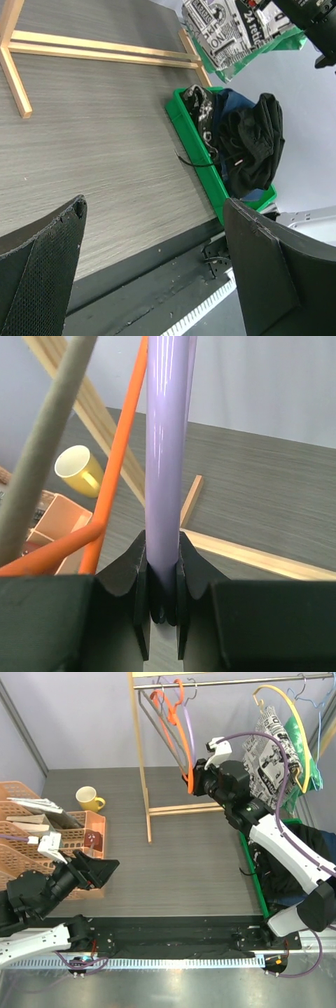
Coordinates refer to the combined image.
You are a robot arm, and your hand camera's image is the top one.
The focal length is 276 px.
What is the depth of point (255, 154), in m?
0.605
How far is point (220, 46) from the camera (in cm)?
60.9
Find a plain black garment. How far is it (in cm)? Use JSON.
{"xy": [257, 140], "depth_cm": 62.5}
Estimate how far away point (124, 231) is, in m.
0.505
